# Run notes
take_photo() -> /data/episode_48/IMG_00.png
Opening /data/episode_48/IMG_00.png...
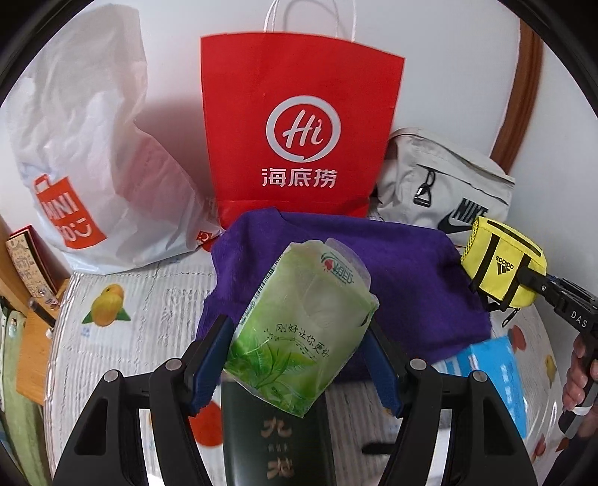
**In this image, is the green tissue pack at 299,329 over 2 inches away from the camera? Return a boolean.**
True

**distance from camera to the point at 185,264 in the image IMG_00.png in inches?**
11.2 inches.

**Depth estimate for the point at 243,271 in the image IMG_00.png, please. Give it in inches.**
10.1 inches.

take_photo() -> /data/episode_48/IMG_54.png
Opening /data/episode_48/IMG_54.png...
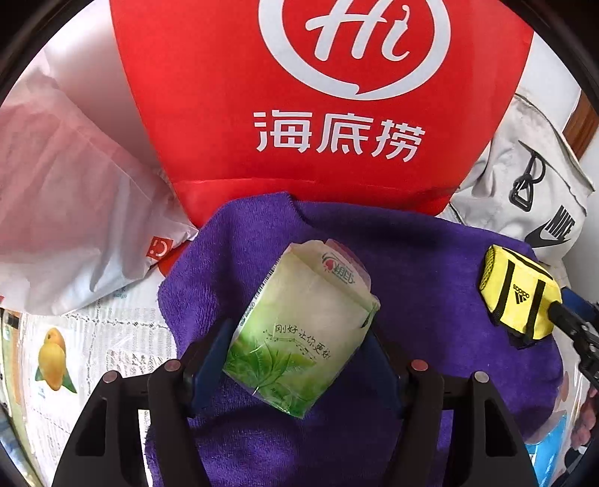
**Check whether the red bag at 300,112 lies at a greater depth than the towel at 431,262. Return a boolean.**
False

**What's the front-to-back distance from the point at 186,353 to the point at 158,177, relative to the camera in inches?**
2.8 inches.

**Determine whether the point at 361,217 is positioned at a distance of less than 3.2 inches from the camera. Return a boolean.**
False

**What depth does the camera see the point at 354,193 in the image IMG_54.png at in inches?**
5.9 inches.

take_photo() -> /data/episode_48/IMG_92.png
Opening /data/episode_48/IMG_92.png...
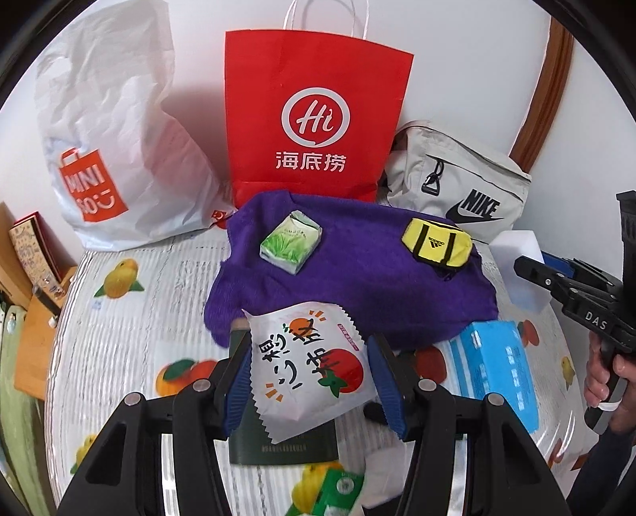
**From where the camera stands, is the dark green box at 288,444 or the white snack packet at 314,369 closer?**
The white snack packet.

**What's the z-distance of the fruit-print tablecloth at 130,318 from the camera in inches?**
8.8 inches.

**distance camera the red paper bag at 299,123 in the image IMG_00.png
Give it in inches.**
8.8 inches.

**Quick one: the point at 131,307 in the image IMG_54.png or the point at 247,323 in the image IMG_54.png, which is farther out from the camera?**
The point at 131,307 in the image IMG_54.png.

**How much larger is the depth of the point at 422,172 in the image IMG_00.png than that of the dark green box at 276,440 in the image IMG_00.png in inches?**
7.5 inches.

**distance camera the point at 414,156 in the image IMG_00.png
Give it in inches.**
12.1 inches.

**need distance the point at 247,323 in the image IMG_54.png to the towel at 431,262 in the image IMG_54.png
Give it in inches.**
6.3 inches.

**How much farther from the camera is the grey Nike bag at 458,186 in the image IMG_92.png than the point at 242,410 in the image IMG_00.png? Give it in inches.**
8.8 inches.

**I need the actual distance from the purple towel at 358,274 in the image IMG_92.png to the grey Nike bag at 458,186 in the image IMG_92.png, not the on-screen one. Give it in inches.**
9.5 inches.

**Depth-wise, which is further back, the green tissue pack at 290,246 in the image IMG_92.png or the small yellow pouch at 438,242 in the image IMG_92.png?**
The small yellow pouch.

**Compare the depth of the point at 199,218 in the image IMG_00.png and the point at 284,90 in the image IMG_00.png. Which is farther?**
The point at 199,218 in the image IMG_00.png.

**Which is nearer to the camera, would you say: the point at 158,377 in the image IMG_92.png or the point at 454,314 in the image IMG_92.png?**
The point at 158,377 in the image IMG_92.png.

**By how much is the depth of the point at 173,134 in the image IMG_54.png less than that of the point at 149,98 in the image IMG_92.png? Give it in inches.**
2.2 inches.

